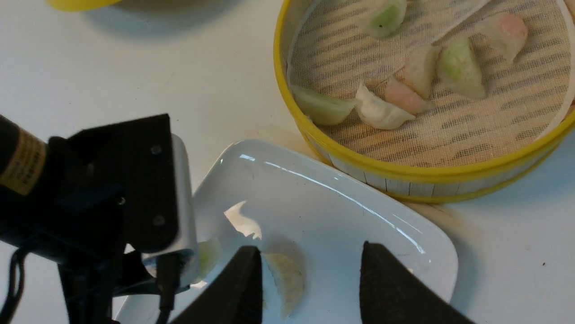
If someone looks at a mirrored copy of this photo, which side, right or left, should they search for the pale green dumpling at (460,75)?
Left.
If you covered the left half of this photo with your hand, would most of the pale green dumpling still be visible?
Yes.
